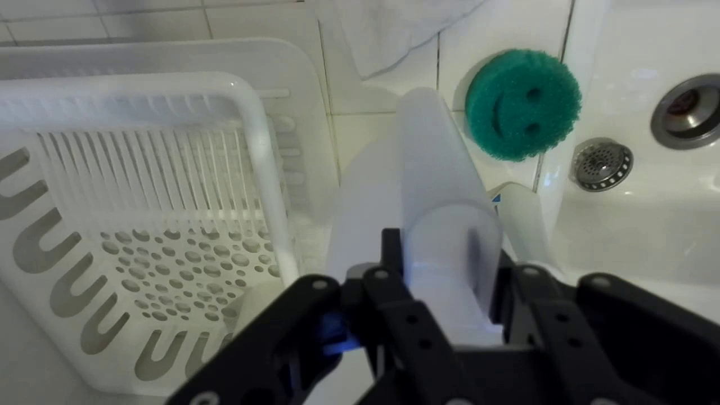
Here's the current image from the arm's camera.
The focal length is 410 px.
What is the distance between the handle near (441,163) and the white dish rack near (253,129), measured point to point, in inches?
Estimated: 6.7 inches.

Between the spot at (514,328) and the white dish rack near (253,129), which is nearer the lens?
That would be the spot at (514,328).

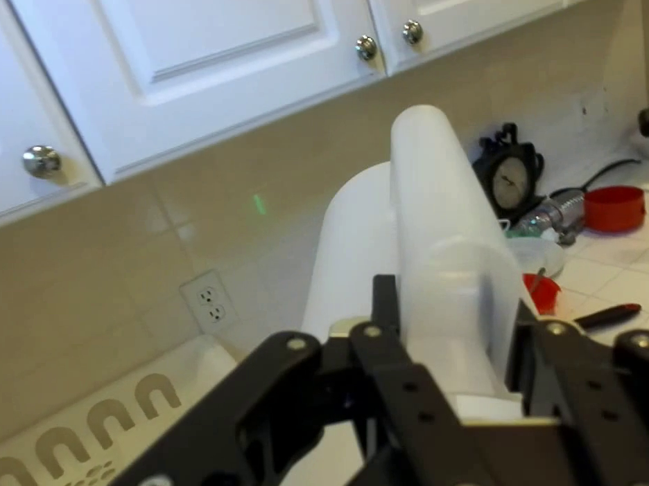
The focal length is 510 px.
What is the distance between the spot at (132,70) and the dish rack near (111,421), measured point to point, in inches?
Estimated: 24.9 inches.

Between the dish rack near (111,421) and the handle near (433,172), which is nearer the lens?
That would be the handle.

